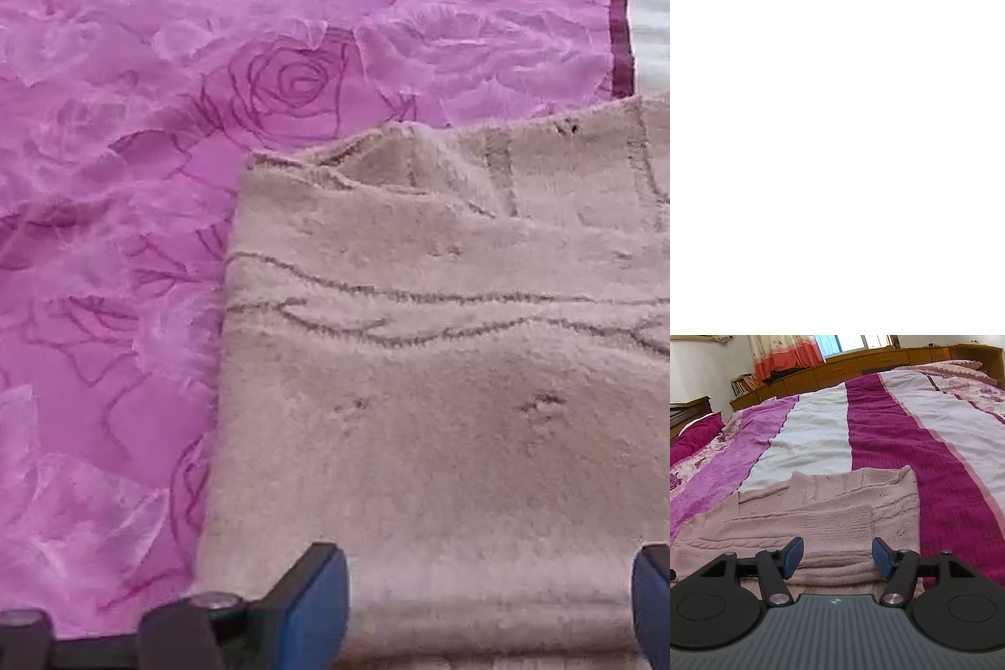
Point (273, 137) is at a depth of 0.33 m.
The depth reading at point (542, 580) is 0.17 m.
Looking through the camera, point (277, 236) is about 0.27 m away.
